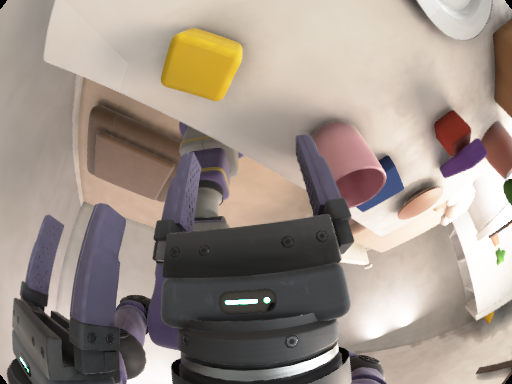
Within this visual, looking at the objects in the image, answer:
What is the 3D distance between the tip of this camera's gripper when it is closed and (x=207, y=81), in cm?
6.8

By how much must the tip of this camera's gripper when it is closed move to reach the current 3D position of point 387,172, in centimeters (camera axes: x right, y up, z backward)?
(24.3, 0.7, -15.5)

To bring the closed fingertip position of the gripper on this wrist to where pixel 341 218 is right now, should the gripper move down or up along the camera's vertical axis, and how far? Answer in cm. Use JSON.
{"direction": "down", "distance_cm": 3.9}

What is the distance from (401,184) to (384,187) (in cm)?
4.8

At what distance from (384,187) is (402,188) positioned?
0.063m

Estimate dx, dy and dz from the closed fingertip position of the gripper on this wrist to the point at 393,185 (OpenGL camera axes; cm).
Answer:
(28.9, -1.4, -19.0)

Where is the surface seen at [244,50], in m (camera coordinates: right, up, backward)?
(-0.012, 0.145, -0.157)

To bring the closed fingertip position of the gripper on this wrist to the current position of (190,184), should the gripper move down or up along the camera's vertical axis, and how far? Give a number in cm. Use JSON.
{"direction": "down", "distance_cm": 2.3}

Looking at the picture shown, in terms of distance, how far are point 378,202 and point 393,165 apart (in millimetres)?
125

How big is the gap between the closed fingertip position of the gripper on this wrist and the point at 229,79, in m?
0.065

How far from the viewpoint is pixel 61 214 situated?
120.1 cm

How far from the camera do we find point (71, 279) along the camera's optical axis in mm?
1346

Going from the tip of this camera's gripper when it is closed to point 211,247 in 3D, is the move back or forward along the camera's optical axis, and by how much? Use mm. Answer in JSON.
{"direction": "back", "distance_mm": 59}

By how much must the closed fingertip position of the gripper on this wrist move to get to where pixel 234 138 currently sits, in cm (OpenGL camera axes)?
(-2.2, 4.6, -12.6)

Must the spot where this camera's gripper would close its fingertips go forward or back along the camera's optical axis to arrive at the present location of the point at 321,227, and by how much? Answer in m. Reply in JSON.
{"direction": "back", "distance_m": 0.060}

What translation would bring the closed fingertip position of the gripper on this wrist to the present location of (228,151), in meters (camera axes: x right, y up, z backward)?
(-0.089, 0.114, -0.520)

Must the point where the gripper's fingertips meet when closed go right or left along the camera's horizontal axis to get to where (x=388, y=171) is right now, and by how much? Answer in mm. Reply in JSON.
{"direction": "right", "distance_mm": 244}

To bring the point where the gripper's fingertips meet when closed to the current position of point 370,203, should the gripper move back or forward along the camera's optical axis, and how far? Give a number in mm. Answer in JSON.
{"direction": "forward", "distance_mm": 241}

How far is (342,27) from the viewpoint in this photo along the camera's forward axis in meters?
0.130

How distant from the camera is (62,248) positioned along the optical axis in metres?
1.322
